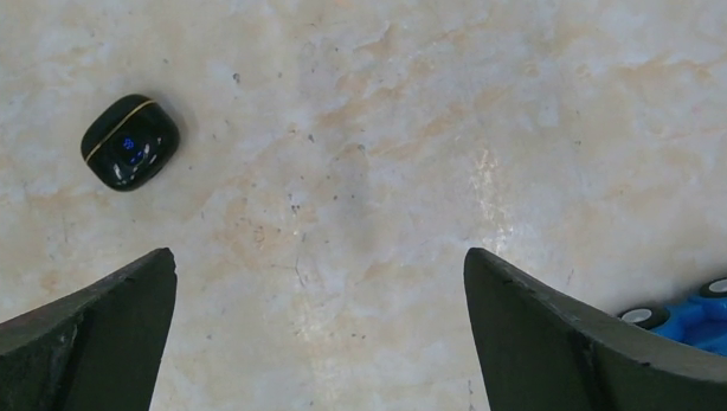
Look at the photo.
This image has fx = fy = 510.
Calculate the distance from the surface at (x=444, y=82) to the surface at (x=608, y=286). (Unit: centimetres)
14.7 cm
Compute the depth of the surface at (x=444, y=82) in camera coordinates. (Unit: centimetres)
29.2 cm
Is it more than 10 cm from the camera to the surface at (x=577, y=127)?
yes
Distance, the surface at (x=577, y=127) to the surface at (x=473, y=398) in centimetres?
16.5 cm
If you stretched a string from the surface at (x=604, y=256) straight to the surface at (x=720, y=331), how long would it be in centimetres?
6.2 cm
